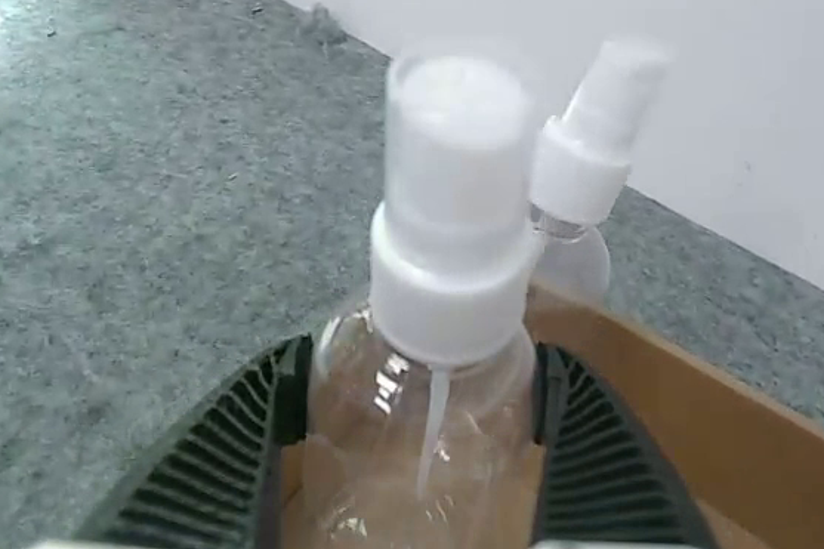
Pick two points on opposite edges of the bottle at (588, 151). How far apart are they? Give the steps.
True size ≈ 6.4 cm
Endpoints: (550, 294), (619, 40)
Size in the image = √((619 - 550)² + (294 - 40)²) = 263 px
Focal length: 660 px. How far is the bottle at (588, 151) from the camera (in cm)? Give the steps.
Depth = focal length × true size / size in the image = 660 × 6.4 / 263 = 16.1 cm
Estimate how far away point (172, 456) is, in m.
0.086
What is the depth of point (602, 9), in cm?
33.4
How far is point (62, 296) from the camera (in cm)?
24.7
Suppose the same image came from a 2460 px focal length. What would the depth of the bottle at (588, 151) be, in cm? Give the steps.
Depth = focal length × true size / size in the image = 2460 × 6.4 / 263 = 59.9 cm
